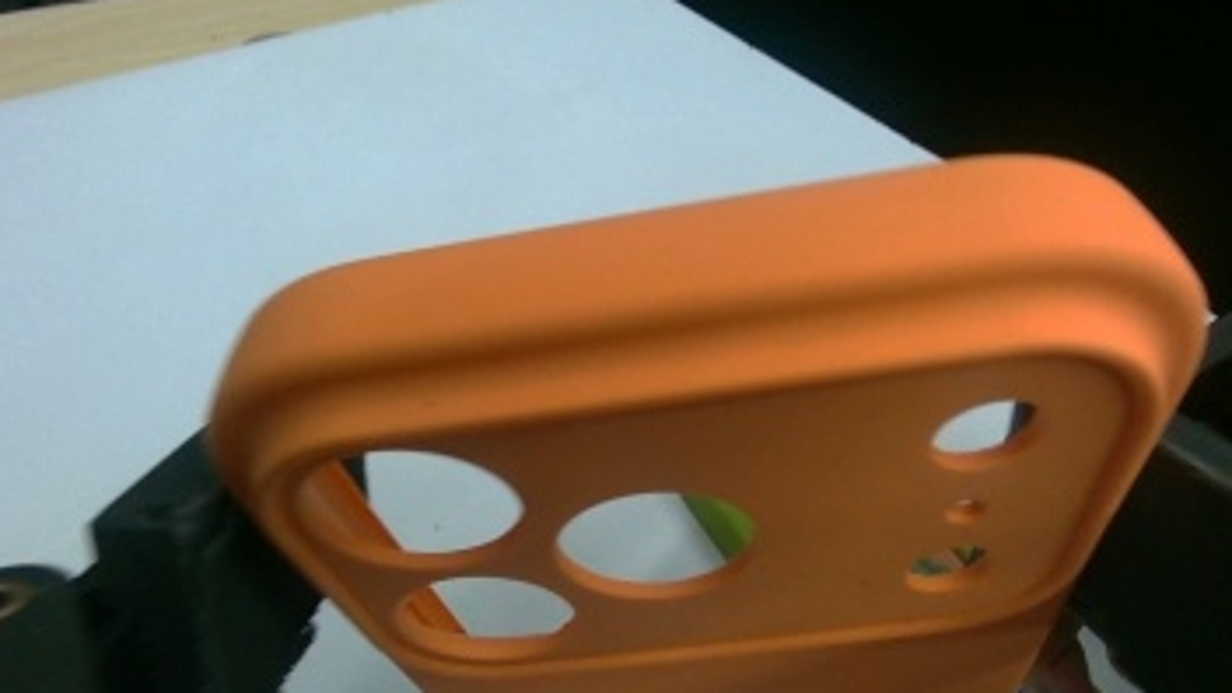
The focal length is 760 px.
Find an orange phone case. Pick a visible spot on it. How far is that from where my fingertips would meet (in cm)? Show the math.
Where the fingertips would meet: at (680, 400), depth ~ 11.4 cm
Orange phone case: at (715, 334), depth ~ 5.2 cm
Ahead = object depth - fingertip depth = 5.2 - 11.4 = -6.2 cm
Right of the fingertips ~ -0.3 cm
Down from the fingertips ~ -0.9 cm
Distance = sqrt(ahead**2 + right**2 + down**2) = sqrt((-6.2)**2 + (-0.3)**2 + (-0.9)**2) = 6.3 cm
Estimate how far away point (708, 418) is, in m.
0.055
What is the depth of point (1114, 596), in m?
0.076
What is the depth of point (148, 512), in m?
0.065
